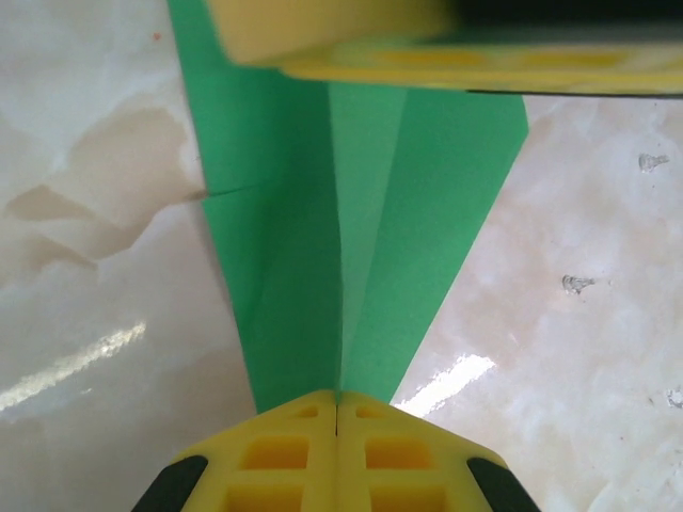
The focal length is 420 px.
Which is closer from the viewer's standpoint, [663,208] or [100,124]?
[100,124]

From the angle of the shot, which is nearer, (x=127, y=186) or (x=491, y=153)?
(x=127, y=186)

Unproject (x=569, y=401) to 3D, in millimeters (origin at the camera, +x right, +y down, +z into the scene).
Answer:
(71, 43, 126)

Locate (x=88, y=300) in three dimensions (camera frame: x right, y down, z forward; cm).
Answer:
(-5.3, 0.9, 9.0)

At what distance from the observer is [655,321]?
0.451 ft

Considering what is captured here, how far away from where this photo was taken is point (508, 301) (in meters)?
0.121

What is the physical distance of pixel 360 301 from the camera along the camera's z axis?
10.8 centimetres

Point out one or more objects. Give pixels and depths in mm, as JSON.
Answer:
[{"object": "paper plane", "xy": [364, 212], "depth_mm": 110}]

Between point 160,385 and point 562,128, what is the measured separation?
0.135 metres

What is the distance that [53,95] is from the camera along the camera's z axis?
0.090 m

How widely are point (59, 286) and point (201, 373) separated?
35 millimetres

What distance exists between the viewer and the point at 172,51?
0.319 feet

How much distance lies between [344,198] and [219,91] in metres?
0.040

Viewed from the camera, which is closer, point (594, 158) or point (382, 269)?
point (382, 269)

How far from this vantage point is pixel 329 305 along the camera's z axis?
0.105m

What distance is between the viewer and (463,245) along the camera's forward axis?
11.8 centimetres

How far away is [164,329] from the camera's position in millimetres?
94
